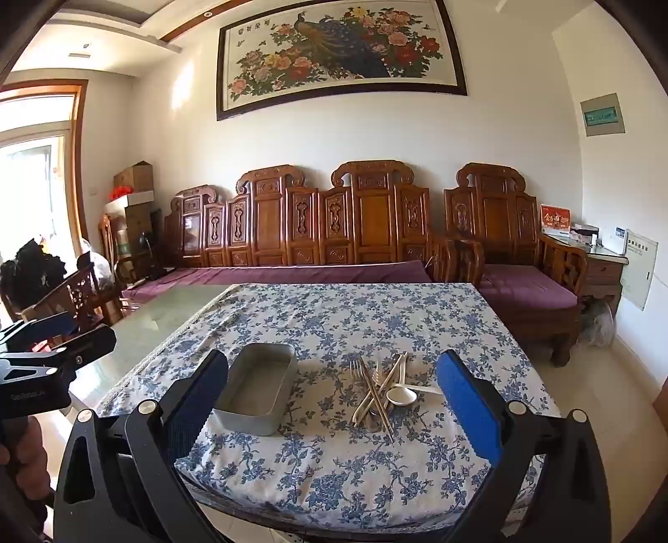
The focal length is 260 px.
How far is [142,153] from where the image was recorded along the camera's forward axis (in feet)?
5.78

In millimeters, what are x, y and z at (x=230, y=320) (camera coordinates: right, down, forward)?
(-322, 122, 765)

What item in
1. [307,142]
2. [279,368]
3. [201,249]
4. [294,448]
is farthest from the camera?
[201,249]

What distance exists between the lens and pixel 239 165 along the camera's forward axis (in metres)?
1.68

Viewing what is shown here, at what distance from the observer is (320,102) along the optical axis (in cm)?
142.9

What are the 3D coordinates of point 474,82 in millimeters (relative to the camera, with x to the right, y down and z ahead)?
(967, -1359, 1155)

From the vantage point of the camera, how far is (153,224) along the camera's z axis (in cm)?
189.0

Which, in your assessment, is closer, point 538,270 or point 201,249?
point 538,270

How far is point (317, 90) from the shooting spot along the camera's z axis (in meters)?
1.39

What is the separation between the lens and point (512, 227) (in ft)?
4.44

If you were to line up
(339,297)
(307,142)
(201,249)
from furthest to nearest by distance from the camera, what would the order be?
1. (201,249)
2. (307,142)
3. (339,297)

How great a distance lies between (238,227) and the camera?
1751mm

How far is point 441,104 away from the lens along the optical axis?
4.197 ft

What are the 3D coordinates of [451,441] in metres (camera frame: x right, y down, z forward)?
(0.191, 0.255, 0.322)

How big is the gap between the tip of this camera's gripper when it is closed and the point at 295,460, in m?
0.31

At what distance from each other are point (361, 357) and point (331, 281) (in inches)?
31.62

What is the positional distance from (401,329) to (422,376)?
19.2cm

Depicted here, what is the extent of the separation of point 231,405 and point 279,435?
12.7cm

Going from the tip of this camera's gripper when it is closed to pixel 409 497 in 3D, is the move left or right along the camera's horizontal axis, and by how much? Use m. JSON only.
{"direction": "right", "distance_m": 0.103}

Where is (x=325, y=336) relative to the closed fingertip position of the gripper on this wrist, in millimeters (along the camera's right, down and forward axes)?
(-21, 105, 531)

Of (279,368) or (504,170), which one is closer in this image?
(279,368)

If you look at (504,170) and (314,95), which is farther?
(314,95)

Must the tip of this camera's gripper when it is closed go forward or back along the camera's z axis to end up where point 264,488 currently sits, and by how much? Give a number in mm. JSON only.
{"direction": "forward", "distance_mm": 142}

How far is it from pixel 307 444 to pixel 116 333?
0.84 meters

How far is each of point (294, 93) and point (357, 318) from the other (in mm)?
1595

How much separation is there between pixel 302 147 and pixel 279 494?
178.0cm

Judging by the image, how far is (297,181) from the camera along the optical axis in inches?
63.56
